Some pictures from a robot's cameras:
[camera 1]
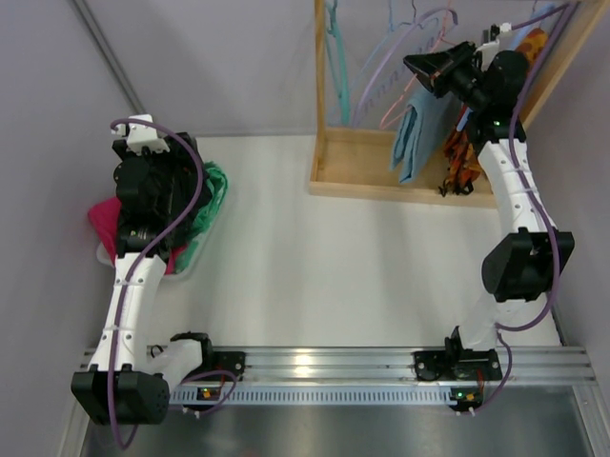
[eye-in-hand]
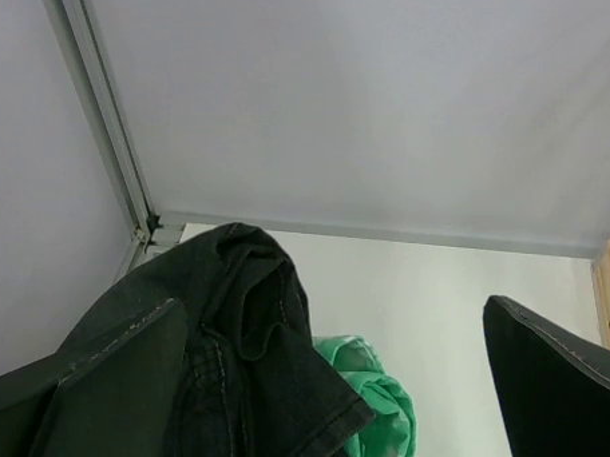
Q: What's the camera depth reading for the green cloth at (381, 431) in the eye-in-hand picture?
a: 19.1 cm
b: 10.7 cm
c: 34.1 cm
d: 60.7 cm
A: c
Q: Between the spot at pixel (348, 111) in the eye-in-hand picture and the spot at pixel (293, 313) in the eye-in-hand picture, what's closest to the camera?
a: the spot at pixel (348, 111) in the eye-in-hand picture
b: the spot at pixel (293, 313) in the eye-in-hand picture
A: b
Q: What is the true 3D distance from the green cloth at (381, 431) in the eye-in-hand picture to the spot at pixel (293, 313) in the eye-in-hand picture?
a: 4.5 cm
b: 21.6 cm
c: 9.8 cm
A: c
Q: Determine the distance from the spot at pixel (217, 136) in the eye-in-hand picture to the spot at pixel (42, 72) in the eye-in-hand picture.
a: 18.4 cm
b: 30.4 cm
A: a
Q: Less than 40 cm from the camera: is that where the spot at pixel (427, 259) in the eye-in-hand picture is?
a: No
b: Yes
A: a
